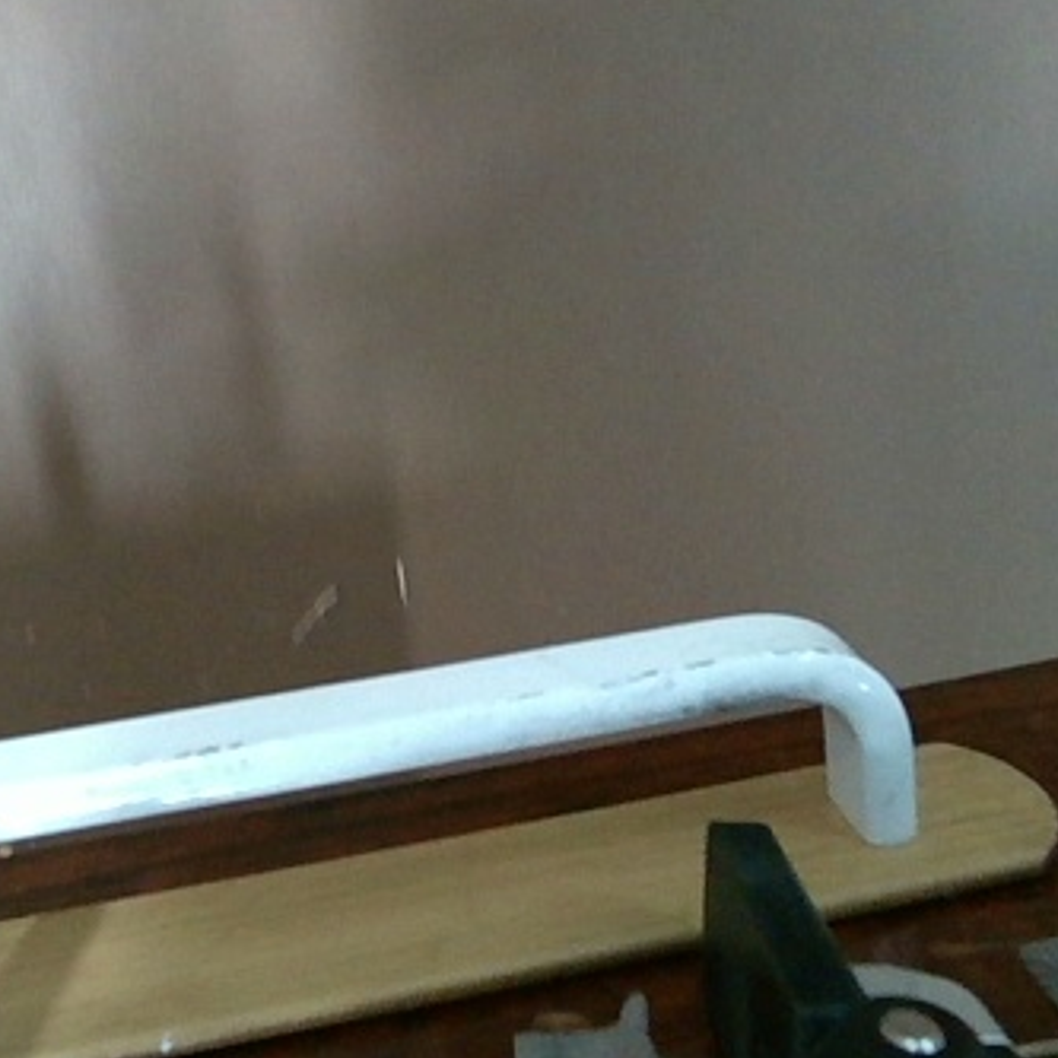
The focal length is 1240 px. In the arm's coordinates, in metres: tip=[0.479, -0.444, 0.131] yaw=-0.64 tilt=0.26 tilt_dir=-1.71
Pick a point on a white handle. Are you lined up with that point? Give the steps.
White handle: at (255, 779)
Where the gripper would land: (308, 476)
Error right in the picture: about -0.012 m
Error up in the picture: about 0.017 m, ignoring height (the point only appears below the landing spot because of the viewpoint)
Picture right, in the arm's axes = (cos(yaw), sin(yaw)) = (cos(-0.64), sin(-0.64)) = (0.802, -0.597)
Picture up, in the arm's axes = (-sin(yaw), cos(yaw)) = (0.597, 0.802)
Move = error right * picture right + error up * picture up = -0.012 * (0.802, -0.597) + 0.017 * (0.597, 0.802) = (0.001, 0.021) m
Target = tip + move = (0.479, -0.444) + (0.001, 0.021) = (0.480, -0.423) m
Distance to move = sqrt(0.001^2 + 0.021^2) = 0.021 m
Lined up (within 0.02 m)? 0.021 >= 0.02, so no
